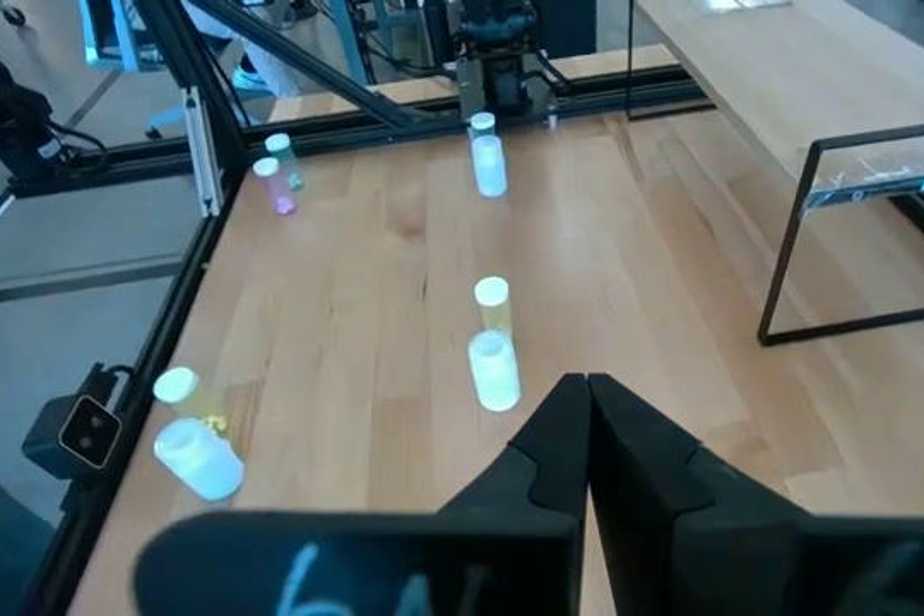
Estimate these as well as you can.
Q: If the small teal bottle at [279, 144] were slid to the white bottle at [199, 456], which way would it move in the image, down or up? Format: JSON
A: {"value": "down"}
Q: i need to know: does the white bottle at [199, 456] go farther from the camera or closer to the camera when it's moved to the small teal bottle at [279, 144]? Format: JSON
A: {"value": "farther"}
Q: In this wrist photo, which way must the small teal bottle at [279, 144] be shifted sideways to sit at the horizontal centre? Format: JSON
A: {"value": "right"}
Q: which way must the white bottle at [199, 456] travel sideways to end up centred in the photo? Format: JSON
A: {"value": "right"}
